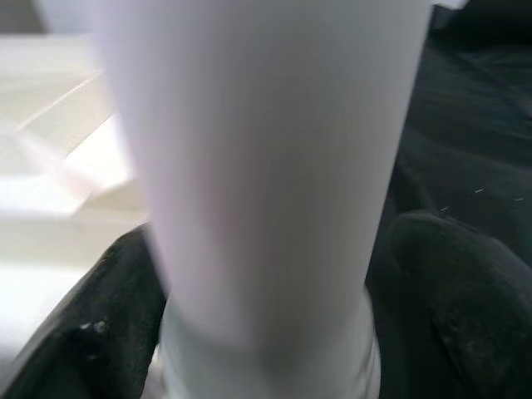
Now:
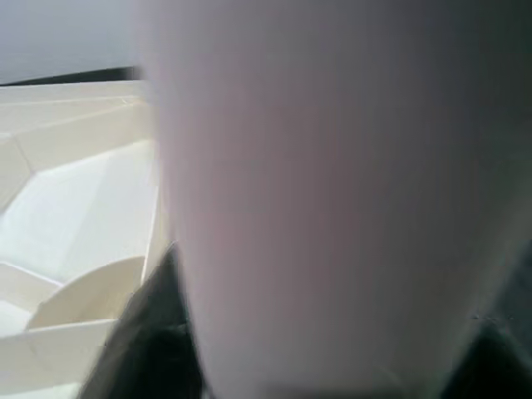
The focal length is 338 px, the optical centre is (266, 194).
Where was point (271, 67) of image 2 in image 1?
out of view
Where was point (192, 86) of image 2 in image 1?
out of view
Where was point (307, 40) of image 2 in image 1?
out of view
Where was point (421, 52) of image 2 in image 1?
out of view
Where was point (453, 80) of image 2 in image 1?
out of view
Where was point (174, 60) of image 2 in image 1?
out of view
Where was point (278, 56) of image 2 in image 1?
out of view
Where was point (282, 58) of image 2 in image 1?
out of view
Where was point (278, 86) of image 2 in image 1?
out of view
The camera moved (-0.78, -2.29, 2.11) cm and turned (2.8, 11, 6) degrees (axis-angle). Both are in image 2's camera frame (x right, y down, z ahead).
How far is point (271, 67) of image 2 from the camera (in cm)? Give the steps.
Match in image 1: out of view, so can't triangulate
Estimated depth ≈ 4.7 cm
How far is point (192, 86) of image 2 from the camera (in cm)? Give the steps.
Match in image 1: out of view, so can't triangulate
Estimated depth ≈ 5.3 cm
